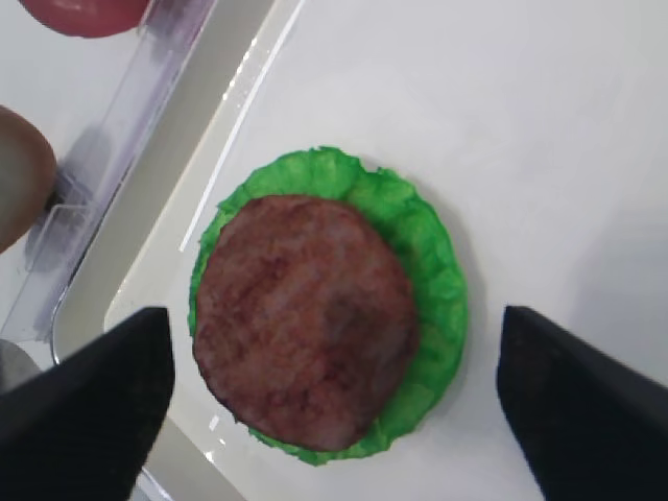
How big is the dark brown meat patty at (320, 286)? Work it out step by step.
True size ≈ 8.6 cm
Edge pixels: (257, 429), (354, 210)
Size in the image = sqrt((354 - 257)^2 + (429 - 210)^2) = 240 px
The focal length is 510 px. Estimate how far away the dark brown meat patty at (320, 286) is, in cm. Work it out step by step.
Depth = focal length * true size / size in the image = 510 * 8.6 / 240 = 18.3 cm
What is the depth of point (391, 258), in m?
0.177
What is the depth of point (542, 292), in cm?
18.9
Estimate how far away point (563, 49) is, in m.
0.184
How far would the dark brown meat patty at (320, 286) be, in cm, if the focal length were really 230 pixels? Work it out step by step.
Depth = focal length * true size / size in the image = 230 * 8.6 / 240 = 8.2 cm
